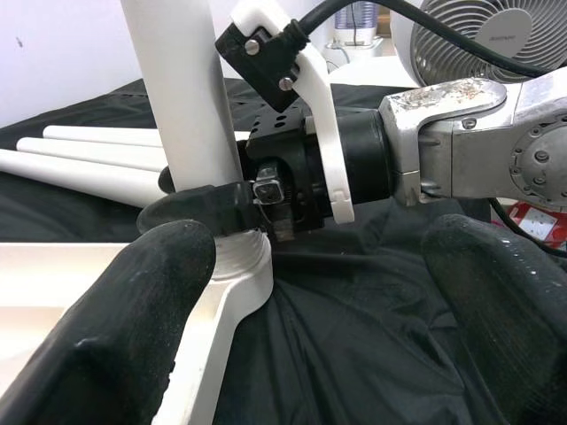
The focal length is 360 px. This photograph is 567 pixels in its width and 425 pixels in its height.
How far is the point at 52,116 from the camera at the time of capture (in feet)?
1.980

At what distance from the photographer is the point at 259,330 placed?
21.6 centimetres

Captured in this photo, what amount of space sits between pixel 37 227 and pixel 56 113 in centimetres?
37.0

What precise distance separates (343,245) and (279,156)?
0.373 ft

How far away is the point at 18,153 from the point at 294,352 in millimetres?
413

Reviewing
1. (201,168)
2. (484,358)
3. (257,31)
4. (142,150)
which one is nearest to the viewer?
(484,358)

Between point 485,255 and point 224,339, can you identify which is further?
point 224,339

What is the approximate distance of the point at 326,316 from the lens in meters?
0.220

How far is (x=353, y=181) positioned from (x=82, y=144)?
37.9 cm

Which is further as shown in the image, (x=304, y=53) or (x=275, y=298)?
(x=275, y=298)

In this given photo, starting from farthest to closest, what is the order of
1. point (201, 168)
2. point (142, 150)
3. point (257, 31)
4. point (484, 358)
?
1. point (142, 150)
2. point (201, 168)
3. point (257, 31)
4. point (484, 358)

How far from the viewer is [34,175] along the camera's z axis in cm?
39.6

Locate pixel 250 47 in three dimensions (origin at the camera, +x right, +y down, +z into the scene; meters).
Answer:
(-0.017, -0.069, 0.152)

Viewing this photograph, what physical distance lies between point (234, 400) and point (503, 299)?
0.156 metres

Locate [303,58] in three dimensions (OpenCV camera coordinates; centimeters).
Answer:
(0.5, -6.4, 15.3)

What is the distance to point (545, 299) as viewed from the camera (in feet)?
0.203

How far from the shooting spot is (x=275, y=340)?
0.688 feet

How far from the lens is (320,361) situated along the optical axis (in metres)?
0.196

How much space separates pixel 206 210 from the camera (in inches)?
7.40

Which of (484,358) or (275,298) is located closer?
(484,358)

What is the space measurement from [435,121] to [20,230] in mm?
364

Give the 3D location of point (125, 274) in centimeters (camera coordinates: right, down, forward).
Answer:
(-3.0, 1.2, 6.6)

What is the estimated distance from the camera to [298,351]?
0.202 m
